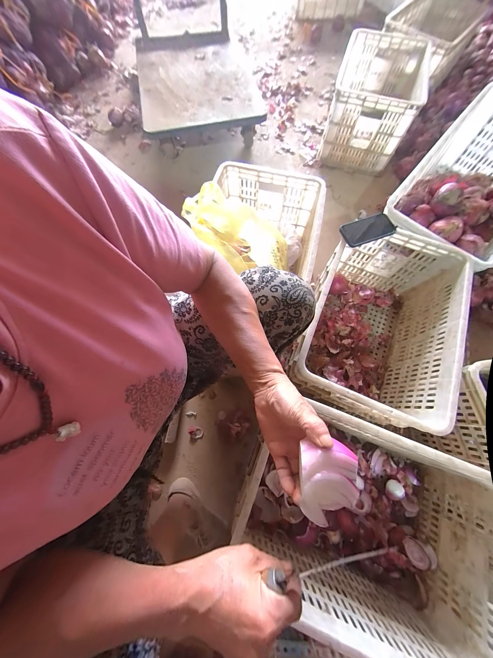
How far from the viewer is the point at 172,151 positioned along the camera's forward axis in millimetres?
1112

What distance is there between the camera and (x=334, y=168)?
1.121m

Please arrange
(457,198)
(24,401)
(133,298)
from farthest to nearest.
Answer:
(457,198) > (133,298) > (24,401)

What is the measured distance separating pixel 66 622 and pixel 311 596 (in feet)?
1.446

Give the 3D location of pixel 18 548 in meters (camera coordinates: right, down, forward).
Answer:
(-0.196, 0.189, 0.189)

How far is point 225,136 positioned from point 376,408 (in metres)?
1.458

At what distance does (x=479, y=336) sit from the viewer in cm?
84.9

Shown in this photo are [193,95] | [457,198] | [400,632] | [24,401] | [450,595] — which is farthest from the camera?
[193,95]

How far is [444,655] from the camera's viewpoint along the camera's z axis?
1.367ft

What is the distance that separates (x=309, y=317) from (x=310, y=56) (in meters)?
1.935

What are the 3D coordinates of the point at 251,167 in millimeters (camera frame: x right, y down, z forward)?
(17, -531, 725)

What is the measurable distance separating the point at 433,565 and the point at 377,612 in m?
0.202

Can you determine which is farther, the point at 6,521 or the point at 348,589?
the point at 348,589

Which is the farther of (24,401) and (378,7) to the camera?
(378,7)

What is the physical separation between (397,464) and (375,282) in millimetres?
622

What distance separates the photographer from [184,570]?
9.20 inches

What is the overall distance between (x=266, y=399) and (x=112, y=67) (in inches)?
84.96

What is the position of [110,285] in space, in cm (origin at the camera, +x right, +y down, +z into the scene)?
(-11.7, -3.7, 19.0)

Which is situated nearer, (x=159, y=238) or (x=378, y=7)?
(x=159, y=238)

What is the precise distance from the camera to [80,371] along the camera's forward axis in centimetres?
18.0

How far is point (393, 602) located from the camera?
51.5 cm

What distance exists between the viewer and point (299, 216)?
0.847 metres

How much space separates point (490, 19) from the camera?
1.342m
